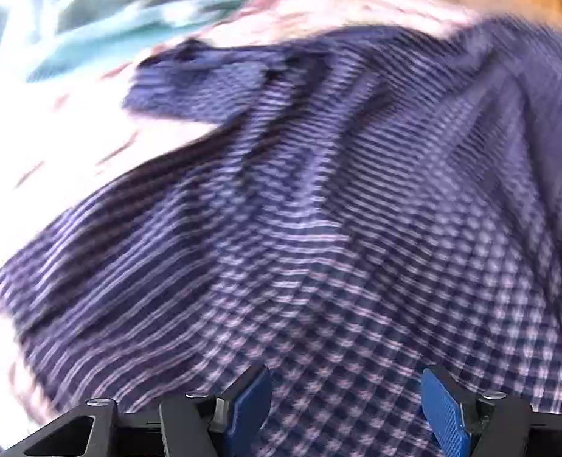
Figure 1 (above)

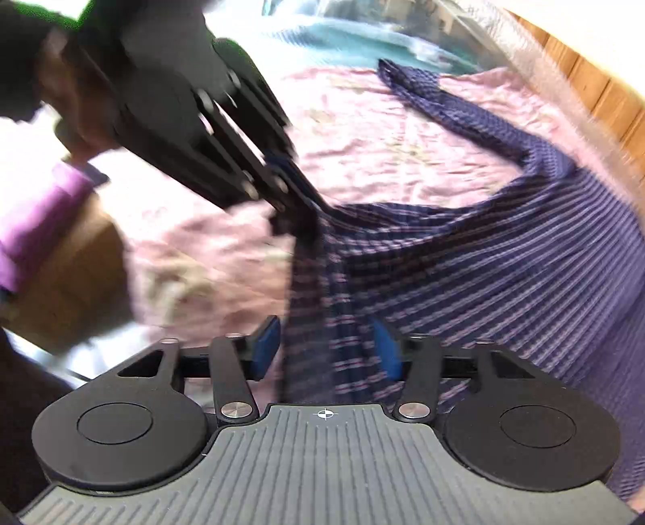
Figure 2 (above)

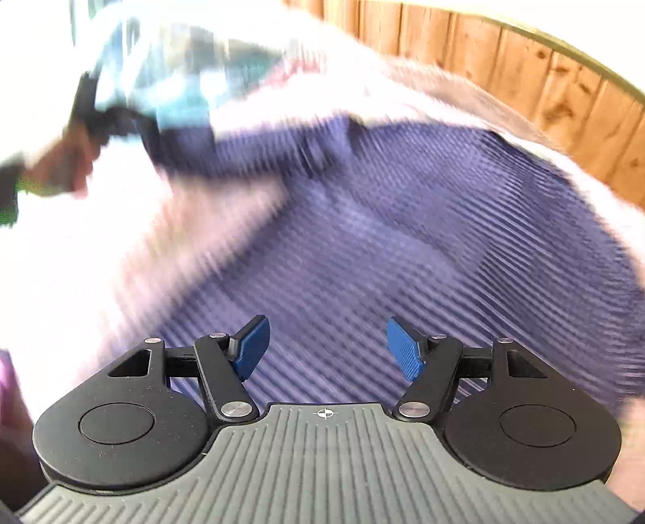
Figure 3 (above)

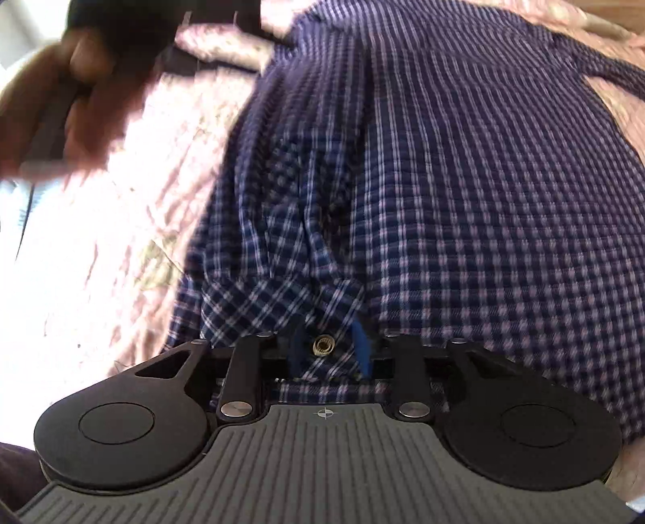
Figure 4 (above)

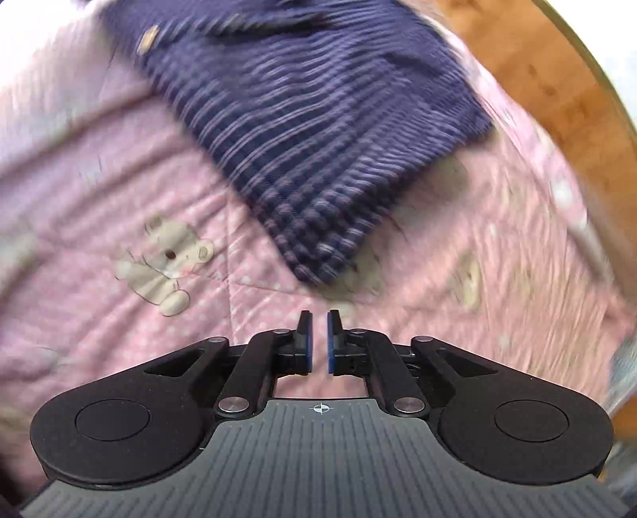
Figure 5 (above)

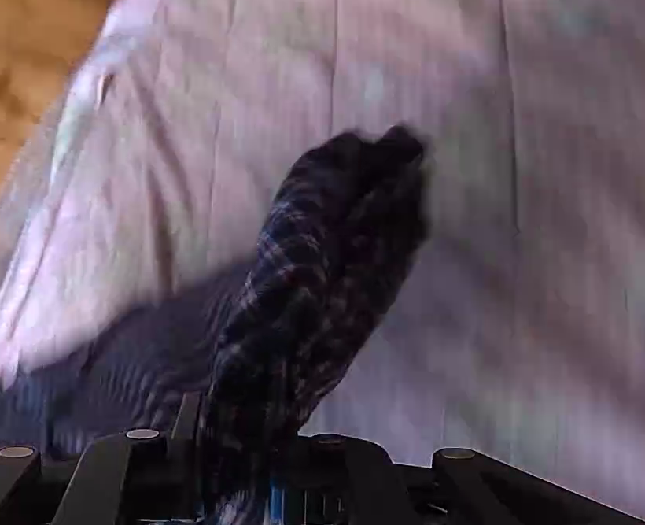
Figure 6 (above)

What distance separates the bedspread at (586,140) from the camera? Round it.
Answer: 19 centimetres
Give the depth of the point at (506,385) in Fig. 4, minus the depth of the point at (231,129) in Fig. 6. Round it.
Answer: -31 centimetres
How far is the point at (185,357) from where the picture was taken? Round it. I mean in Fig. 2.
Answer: 8 centimetres
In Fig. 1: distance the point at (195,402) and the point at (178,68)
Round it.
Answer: 62 centimetres
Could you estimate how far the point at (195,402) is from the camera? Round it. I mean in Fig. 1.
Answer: 9 centimetres
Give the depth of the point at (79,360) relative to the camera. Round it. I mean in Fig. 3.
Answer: 24 centimetres
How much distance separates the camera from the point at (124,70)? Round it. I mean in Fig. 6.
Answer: 52 centimetres
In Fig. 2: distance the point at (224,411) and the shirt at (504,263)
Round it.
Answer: 25 centimetres
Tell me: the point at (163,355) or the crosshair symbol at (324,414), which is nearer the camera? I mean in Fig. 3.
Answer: The crosshair symbol at (324,414)
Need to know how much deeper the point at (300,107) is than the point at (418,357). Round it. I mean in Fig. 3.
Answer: 42 centimetres
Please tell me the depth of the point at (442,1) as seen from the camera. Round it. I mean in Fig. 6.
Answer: 26 centimetres
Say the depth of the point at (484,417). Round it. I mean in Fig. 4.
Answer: 5 centimetres
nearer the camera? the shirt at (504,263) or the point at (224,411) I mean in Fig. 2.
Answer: The point at (224,411)
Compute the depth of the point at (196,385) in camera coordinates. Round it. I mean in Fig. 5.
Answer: 7 centimetres
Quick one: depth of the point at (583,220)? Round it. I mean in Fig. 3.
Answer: 31 centimetres
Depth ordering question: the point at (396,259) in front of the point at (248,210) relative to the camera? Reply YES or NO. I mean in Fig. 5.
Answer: NO
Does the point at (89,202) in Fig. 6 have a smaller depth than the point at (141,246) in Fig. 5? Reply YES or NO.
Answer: NO
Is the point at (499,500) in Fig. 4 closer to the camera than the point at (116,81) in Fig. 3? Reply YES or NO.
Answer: YES
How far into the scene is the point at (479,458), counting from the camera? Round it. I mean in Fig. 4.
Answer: 4 centimetres
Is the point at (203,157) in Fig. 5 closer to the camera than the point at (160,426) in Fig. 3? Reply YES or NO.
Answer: NO
